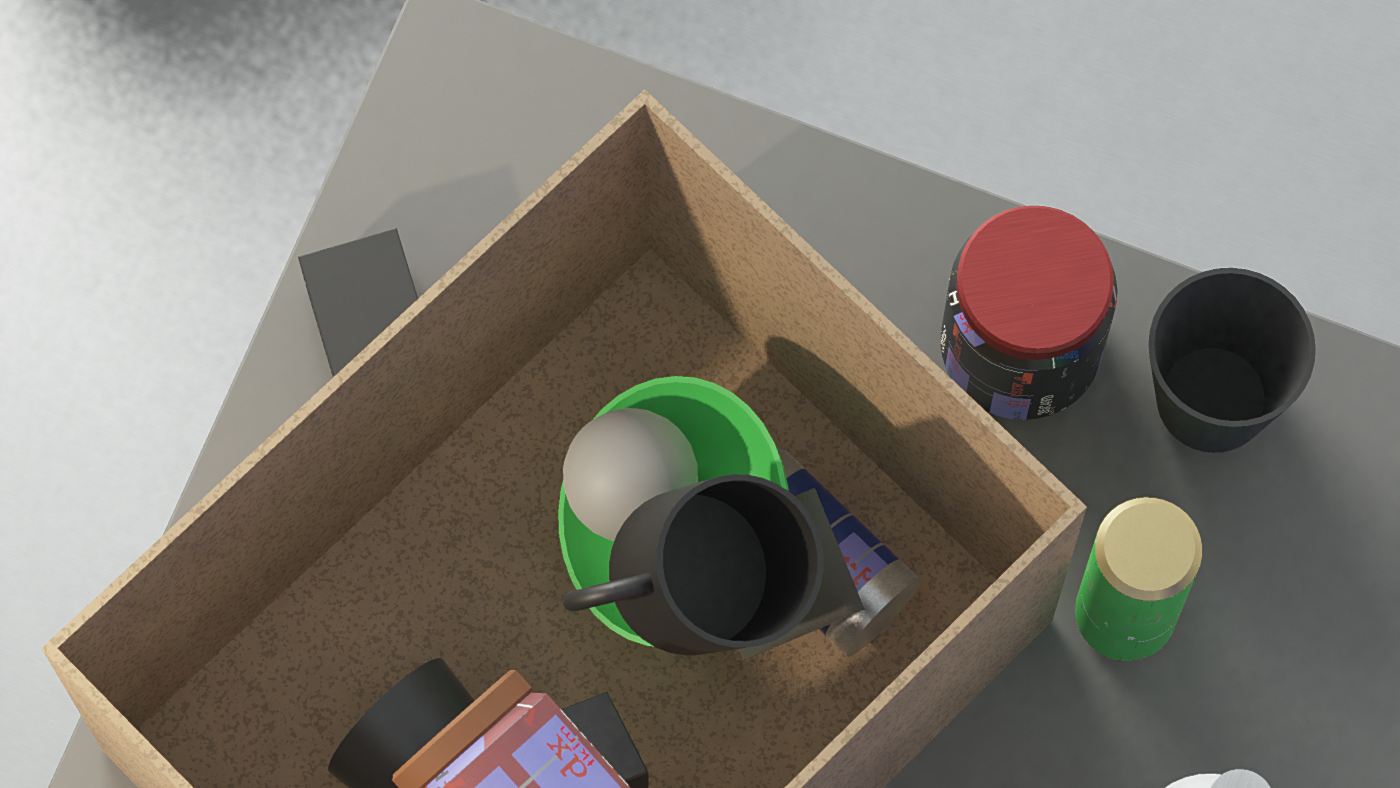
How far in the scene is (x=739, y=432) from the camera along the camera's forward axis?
7.381ft

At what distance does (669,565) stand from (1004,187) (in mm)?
1224

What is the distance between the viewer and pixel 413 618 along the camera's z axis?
2.311 m

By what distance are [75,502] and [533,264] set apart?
1.143m

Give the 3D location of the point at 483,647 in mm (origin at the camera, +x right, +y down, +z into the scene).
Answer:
(-113, 132, 2306)

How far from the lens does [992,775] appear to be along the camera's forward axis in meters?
2.289

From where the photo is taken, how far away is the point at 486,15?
2.414 metres

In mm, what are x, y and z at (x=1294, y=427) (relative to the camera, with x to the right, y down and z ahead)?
(316, 18, 2344)

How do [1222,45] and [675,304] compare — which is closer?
[675,304]

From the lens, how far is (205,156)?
337.1 centimetres

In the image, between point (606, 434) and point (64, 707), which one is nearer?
point (606, 434)

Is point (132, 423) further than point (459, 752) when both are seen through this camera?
Yes

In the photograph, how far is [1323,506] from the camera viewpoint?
233.1cm

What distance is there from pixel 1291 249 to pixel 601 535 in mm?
1225

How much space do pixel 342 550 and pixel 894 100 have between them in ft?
3.791

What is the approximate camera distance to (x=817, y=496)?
2.266m

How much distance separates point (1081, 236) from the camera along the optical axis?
2.256 meters
